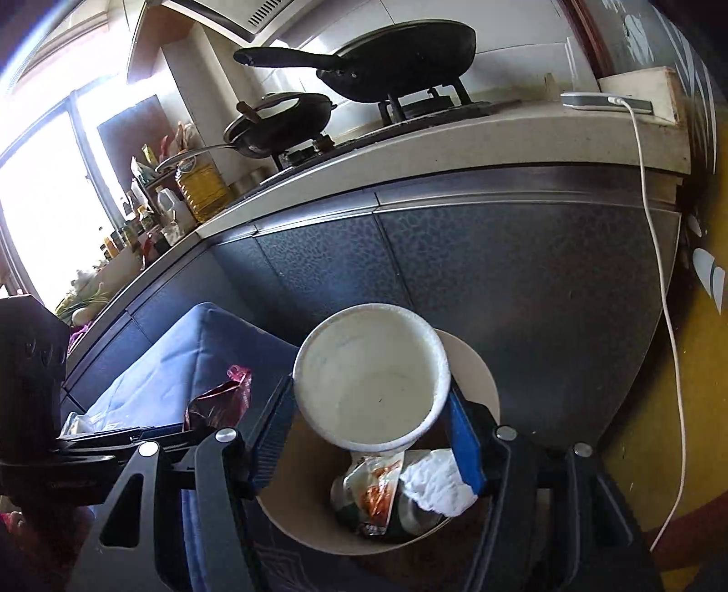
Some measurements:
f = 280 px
The camera is separated from the torn wrapper at pixel (x=373, y=491) by 211 mm.
From the viewpoint of this photo, the white paper cup at pixel (x=371, y=378) is 143 mm away.
The additional distance from the camera to the spot at (x=278, y=284), beyond the spot at (x=356, y=378), is 553 mm.
In terms of distance to the camera, between the spot at (x=154, y=207) and the spot at (x=420, y=114) the larger belongs to the spot at (x=154, y=207).
